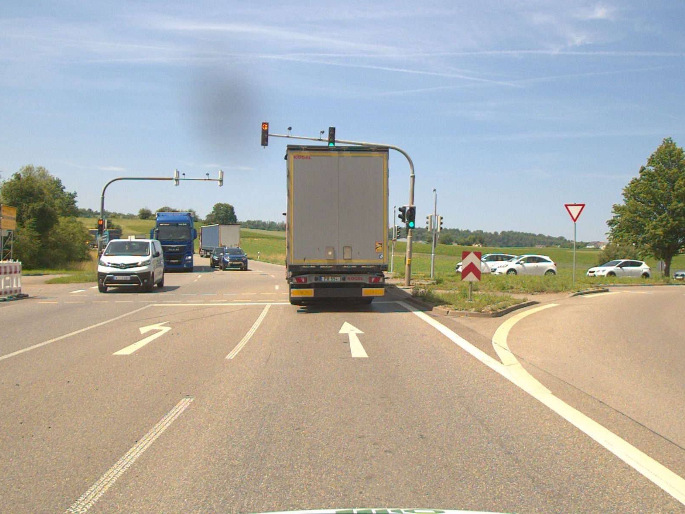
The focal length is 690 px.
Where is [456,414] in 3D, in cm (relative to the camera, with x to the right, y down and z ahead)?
(111, 146, 670)

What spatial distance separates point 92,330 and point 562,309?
1211cm

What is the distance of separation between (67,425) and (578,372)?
21.1 ft

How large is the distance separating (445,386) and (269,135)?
2032cm

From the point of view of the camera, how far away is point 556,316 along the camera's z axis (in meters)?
16.9

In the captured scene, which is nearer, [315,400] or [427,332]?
[315,400]

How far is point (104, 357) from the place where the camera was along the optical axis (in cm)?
990

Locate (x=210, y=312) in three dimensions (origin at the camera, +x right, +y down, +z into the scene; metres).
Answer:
(-3.30, 1.32, 17.31)

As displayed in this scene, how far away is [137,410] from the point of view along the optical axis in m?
6.65

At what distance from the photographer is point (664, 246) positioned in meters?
56.5

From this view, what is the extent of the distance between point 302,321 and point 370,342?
3563 mm

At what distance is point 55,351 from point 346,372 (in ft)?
15.4

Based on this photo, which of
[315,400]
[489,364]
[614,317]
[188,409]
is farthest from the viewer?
[614,317]

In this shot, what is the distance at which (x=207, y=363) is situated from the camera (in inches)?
373

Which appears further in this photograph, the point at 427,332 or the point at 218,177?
the point at 218,177

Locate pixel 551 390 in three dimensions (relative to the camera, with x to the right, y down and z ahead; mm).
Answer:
(2375, 1452, 7836)

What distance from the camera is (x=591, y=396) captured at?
24.8ft

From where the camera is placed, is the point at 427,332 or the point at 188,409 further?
the point at 427,332

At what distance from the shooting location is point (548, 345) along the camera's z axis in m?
12.0

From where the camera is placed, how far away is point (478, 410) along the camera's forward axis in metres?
6.92

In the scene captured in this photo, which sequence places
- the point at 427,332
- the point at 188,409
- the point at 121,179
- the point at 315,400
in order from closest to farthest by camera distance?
the point at 188,409, the point at 315,400, the point at 427,332, the point at 121,179

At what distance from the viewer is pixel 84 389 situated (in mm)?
7701

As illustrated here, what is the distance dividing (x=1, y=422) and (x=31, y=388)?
5.10ft
